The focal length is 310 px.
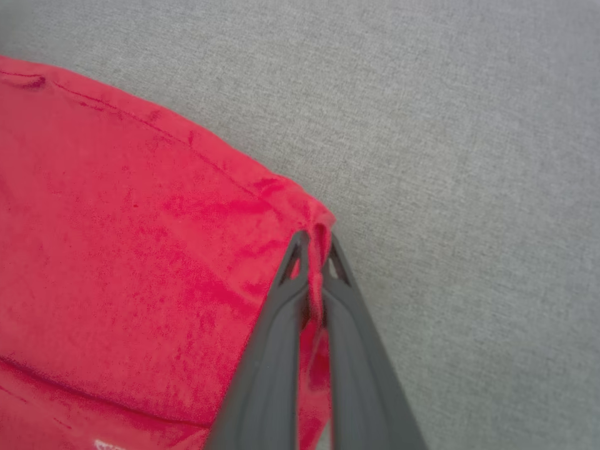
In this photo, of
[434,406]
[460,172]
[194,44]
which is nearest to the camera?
[434,406]

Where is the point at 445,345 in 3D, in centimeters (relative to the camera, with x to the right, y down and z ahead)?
(7.3, 6.1, 15.2)

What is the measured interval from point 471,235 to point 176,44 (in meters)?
0.216

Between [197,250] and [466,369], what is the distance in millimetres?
151

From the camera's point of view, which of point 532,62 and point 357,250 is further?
point 532,62

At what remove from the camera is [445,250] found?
161 mm

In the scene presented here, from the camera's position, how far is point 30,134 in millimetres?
186

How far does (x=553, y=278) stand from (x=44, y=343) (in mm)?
271

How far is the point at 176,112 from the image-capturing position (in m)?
0.184

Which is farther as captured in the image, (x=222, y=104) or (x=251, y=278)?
(x=222, y=104)

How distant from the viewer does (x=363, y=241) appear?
0.163 meters

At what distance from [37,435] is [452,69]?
306 millimetres

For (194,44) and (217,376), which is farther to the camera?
(194,44)

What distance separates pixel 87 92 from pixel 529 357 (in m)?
0.289

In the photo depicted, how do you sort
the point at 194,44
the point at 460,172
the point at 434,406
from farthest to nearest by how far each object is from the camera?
the point at 194,44 → the point at 460,172 → the point at 434,406

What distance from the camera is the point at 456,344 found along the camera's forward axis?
0.152 m

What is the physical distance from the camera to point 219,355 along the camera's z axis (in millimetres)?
153

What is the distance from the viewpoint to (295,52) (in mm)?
193

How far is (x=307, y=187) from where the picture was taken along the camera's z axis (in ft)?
0.557

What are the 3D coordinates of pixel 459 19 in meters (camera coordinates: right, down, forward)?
(0.110, -0.142, 0.202)

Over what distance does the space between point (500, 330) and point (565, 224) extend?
0.072 meters

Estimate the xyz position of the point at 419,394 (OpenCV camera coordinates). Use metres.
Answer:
(0.059, 0.084, 0.148)

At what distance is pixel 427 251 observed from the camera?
16.1 cm
